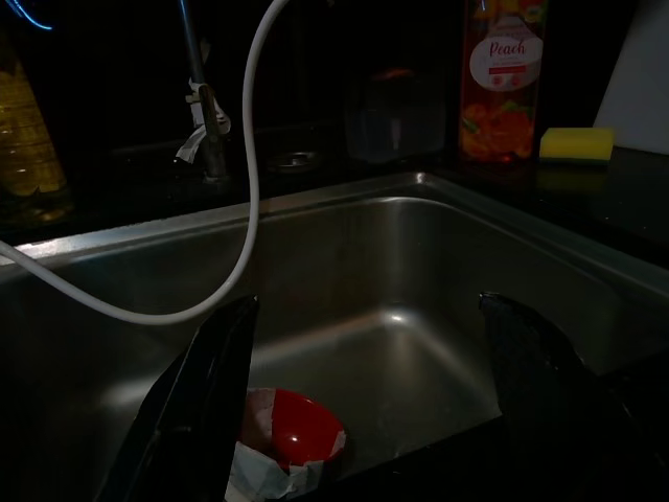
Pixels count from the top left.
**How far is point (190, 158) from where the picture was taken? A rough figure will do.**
46 cm

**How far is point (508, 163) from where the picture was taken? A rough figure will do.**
49 cm

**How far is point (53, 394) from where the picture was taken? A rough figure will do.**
43 cm

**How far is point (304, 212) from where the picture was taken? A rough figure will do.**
50 cm

